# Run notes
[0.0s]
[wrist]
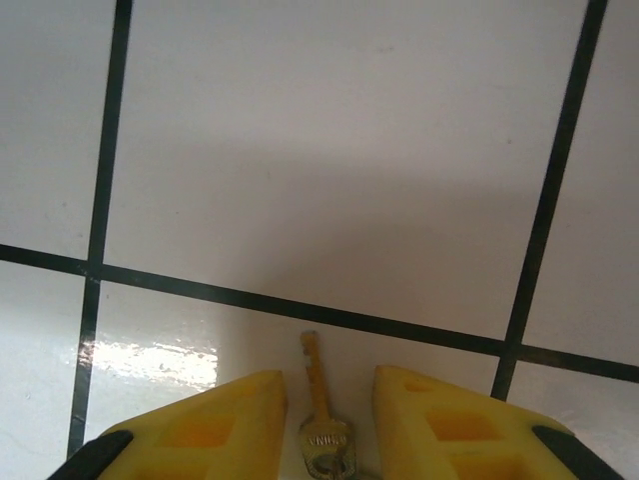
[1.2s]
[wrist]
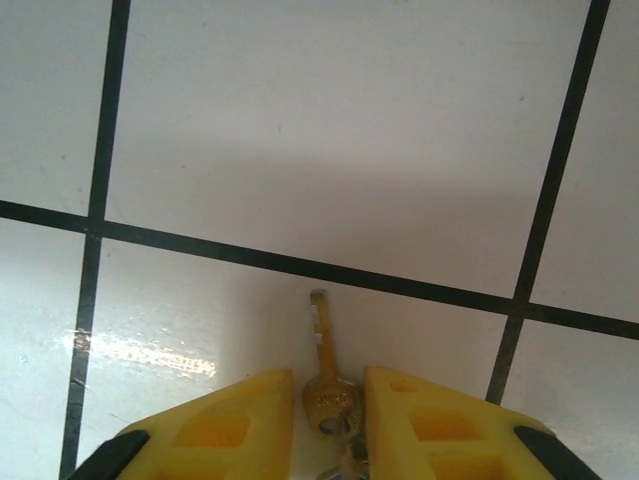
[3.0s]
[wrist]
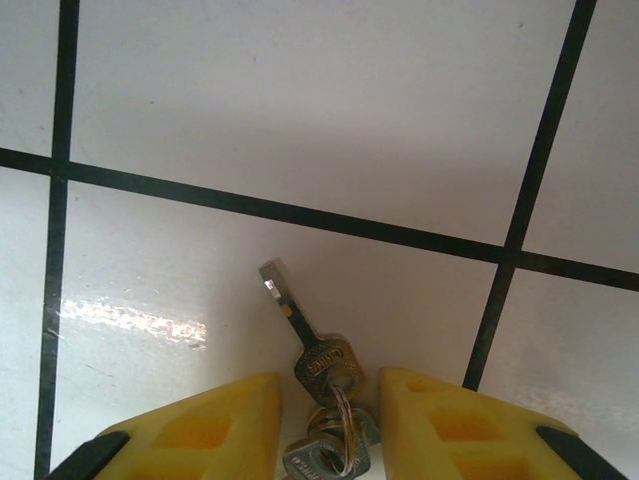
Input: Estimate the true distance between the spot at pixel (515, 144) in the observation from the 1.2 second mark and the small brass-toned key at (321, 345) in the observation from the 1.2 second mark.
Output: 6.3 cm
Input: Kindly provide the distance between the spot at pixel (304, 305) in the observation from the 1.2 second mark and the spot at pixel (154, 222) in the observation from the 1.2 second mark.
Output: 3.9 cm
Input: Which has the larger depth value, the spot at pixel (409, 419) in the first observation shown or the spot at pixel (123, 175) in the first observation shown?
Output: the spot at pixel (123, 175) in the first observation shown
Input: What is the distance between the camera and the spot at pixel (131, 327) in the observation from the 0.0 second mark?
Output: 9.5 cm
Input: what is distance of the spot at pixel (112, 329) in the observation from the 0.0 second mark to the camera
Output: 9.5 cm
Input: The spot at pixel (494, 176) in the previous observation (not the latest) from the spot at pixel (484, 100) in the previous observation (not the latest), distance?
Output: 1.7 cm
